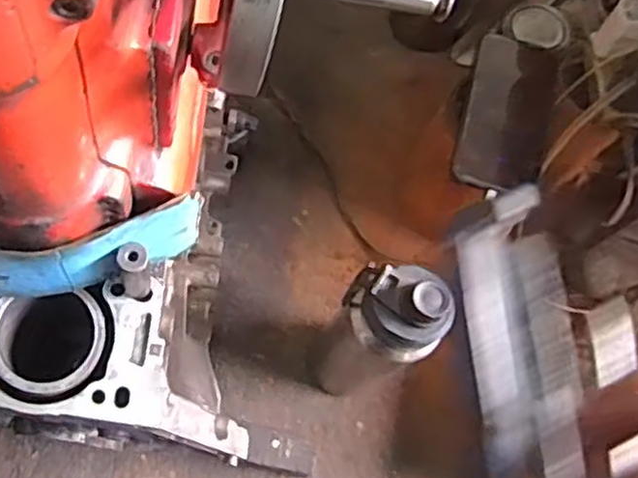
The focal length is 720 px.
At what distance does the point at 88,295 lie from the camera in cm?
52.2

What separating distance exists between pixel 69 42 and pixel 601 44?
624mm

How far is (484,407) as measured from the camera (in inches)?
10.89

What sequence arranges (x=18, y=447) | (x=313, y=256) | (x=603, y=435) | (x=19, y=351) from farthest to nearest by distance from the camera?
(x=313, y=256) → (x=18, y=447) → (x=19, y=351) → (x=603, y=435)

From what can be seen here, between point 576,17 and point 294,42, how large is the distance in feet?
1.093

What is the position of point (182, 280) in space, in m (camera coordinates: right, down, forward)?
(-0.131, 0.039, 0.669)

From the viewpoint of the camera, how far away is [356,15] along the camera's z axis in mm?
969

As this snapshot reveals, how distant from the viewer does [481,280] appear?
29.0cm

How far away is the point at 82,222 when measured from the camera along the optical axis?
1.391 feet

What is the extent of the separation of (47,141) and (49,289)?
19.2 centimetres

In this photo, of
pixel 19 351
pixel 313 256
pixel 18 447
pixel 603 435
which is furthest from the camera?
pixel 313 256

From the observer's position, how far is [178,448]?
698 mm

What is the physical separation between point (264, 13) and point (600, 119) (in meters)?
0.584

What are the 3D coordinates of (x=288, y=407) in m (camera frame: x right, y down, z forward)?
(-0.038, 0.184, 0.797)

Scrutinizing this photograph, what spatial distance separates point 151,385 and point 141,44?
0.842ft

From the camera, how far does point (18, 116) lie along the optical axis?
11.93 inches

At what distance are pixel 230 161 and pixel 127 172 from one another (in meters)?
0.384

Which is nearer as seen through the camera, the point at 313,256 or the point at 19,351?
the point at 19,351

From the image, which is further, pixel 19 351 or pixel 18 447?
pixel 18 447

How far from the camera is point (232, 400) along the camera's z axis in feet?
2.573

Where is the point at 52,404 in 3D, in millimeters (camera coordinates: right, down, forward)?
(-192, 120, 490)

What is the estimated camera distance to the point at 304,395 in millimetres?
806

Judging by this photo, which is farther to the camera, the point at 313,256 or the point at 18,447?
the point at 313,256
